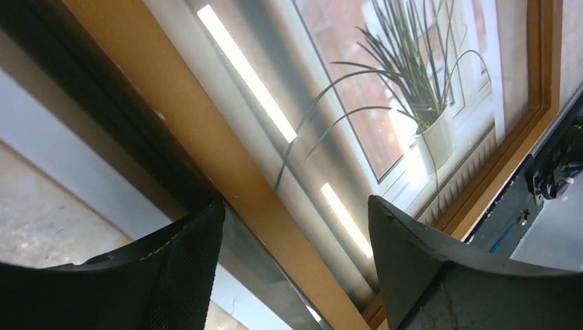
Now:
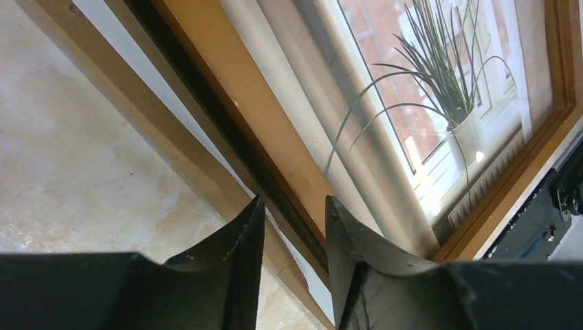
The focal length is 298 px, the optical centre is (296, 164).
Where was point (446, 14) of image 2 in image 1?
[418, 3]
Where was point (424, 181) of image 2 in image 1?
[390, 189]
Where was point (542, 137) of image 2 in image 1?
[514, 136]
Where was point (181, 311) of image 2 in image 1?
on the gripper
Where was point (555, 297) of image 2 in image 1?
on the gripper
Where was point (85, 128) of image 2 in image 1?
out of view
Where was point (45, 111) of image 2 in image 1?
out of view
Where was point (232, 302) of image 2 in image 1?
on the gripper
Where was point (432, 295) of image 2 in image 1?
on the gripper
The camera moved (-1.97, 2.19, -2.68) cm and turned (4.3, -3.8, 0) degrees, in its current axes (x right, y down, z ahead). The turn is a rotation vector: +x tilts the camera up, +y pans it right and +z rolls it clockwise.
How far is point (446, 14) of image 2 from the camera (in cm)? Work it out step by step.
Same point in image 1: (418, 3)
Lens distortion: small
With the camera's turn undone = (418, 3) rotated by (-4.3, 3.8, 0) degrees = (437, 27)
Disparity in y = 27 - 14 = 13 px
Pixels from centre = 27 - 164 = -137 px
Depth = (focal length · move down - pixels from centre · move ahead) / disparity = (298 · 2.19 - (-137) · (-2.68)) / 13 = (652.62 - 367.16) / 13 = 285.46 / 13 = 22.0 cm
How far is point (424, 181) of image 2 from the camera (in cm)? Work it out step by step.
Same point in image 1: (390, 189)
Lens distortion: small
With the camera's turn undone = (390, 189) rotated by (-4.3, 3.8, 0) degrees = (413, 213)
Disparity in y = 213 - 181 = 32 px
Pixels from centre = 213 - 164 = 49 px
Depth = (focal length · move down - pixels from centre · move ahead) / disparity = (298 · 2.19 - 49 · (-2.68)) / 32 = (652.62 - (-131.32)) / 32 = 783.94 / 32 = 24.5 cm
